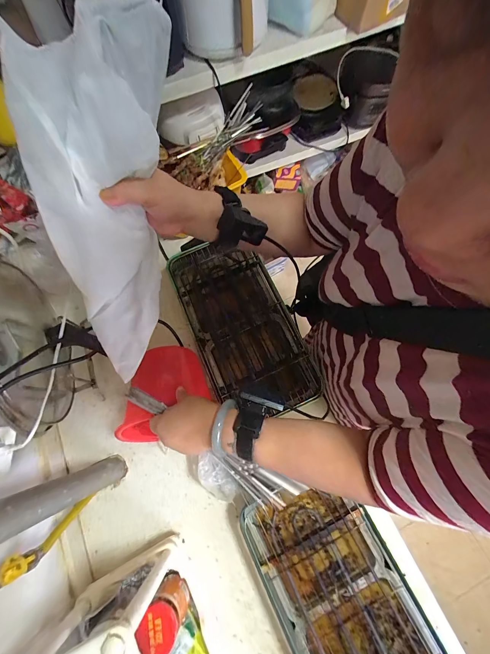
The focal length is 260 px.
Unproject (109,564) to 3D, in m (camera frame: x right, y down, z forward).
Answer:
(-0.272, 0.478, 0.529)

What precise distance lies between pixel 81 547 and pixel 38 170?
67.7cm

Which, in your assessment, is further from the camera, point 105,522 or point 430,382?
point 105,522

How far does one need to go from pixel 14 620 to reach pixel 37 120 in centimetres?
67.0

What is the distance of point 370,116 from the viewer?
127.8 cm

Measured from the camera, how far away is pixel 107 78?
0.210 metres

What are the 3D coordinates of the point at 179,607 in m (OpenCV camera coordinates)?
(-0.108, 0.466, 0.437)

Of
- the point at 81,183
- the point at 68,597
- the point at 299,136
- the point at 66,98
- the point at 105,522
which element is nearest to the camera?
the point at 66,98

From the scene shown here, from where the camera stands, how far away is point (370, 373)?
31.5 cm

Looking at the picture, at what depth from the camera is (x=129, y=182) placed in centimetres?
28.8

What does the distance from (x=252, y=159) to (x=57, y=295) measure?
3.210ft

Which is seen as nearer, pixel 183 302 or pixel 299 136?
pixel 183 302

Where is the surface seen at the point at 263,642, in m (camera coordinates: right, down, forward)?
(0.034, 0.581, 0.484)

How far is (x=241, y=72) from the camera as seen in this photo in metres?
0.862

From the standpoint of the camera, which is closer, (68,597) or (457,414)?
(457,414)

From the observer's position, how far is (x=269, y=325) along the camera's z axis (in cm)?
63.9

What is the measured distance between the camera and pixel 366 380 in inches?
12.64

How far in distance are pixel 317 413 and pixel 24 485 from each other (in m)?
0.586

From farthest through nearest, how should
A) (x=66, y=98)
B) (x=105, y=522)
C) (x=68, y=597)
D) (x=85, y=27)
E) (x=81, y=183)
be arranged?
(x=105, y=522) → (x=68, y=597) → (x=81, y=183) → (x=66, y=98) → (x=85, y=27)

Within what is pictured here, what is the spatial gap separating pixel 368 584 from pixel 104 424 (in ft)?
2.040

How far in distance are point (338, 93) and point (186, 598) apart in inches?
70.98

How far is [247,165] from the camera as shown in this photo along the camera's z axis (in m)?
1.170

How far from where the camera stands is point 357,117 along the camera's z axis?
1259 mm
